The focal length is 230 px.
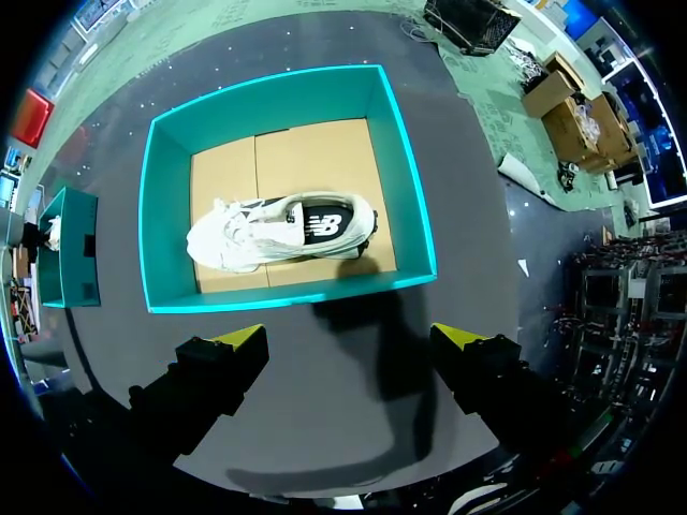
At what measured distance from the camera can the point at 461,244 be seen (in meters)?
0.38

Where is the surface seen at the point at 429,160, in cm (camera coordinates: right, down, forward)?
(15.5, -16.4, 39.1)

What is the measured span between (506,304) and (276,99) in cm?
57.3

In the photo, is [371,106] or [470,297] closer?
[371,106]

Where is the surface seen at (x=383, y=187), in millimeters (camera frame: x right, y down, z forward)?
(58, -98, 362)

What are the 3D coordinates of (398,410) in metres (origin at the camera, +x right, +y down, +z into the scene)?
(0.099, 0.321, 0.354)

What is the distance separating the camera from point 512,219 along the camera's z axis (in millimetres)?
1238

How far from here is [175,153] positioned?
29.7cm

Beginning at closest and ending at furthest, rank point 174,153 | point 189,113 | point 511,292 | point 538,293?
point 189,113 → point 174,153 → point 511,292 → point 538,293

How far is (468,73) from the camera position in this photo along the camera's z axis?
1.30 metres

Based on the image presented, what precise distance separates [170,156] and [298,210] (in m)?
0.27

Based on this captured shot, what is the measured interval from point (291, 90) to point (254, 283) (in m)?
0.31

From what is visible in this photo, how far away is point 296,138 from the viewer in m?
0.37

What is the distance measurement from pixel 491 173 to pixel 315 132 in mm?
372

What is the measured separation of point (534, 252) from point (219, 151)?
1824mm

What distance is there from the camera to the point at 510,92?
132.0 centimetres

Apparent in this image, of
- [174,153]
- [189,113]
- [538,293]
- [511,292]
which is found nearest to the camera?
[189,113]

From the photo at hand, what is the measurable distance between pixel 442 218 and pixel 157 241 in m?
0.48

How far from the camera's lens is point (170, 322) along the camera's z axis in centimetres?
33.4

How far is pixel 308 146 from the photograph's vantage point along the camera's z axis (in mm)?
370

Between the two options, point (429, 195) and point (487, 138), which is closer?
point (429, 195)

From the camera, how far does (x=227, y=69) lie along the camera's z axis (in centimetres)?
37.6

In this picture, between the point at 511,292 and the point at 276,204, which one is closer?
the point at 276,204
